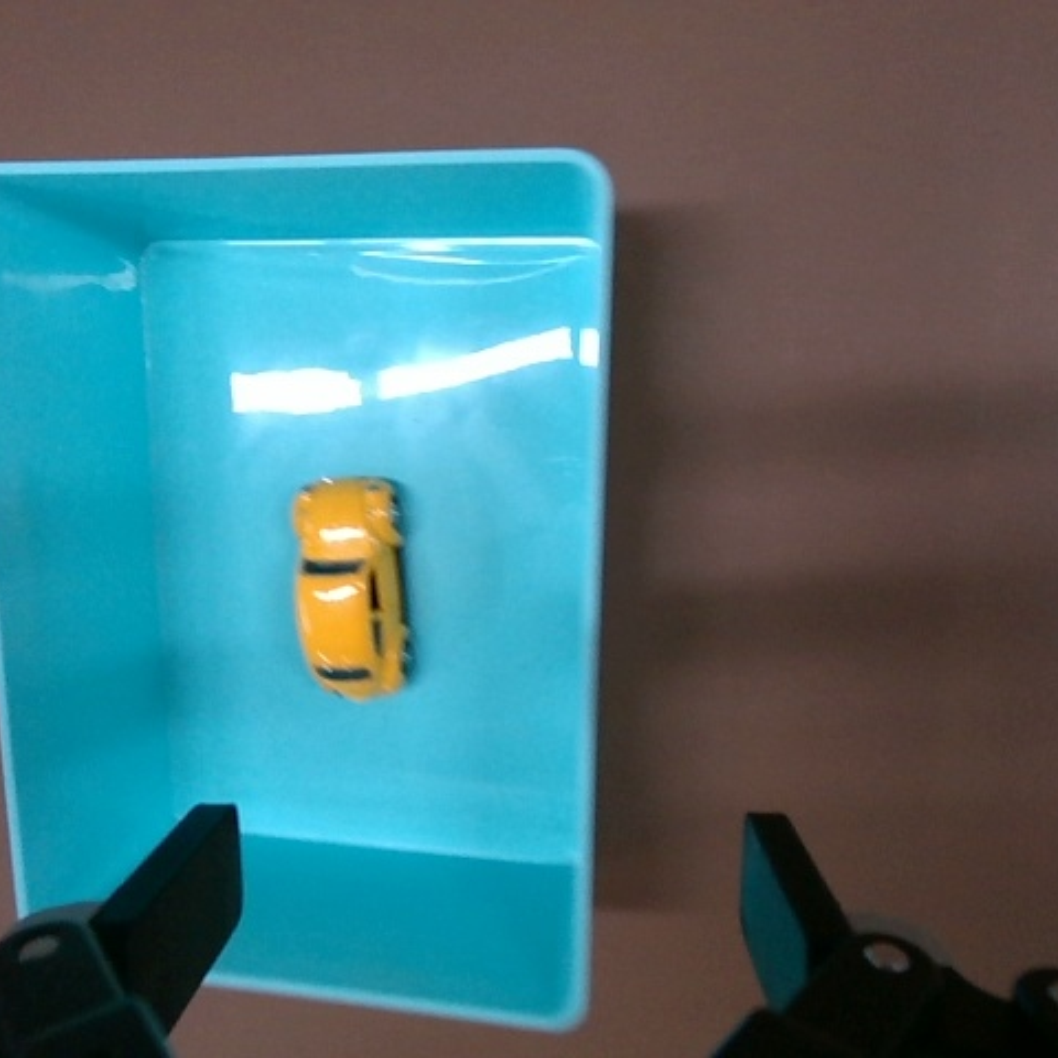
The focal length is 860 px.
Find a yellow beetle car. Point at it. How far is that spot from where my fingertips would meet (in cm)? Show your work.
Where the fingertips would meet: at (493, 861), depth ≈ 16.4 cm
Yellow beetle car: at (347, 519), depth ≈ 37.7 cm
Forward = object depth − fingertip depth = 37.7 − 16.4 = 21.3 cm
Right of the fingertips ≈ -7.8 cm
Down from the fingertips ≈ -7.1 cm
Distance = √(forward² + right² + down²) = √(21.3² + (-7.8)² + (-7.1)²) = 23.8 cm
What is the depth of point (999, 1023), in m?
0.100
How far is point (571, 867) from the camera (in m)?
0.403
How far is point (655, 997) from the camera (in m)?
0.421
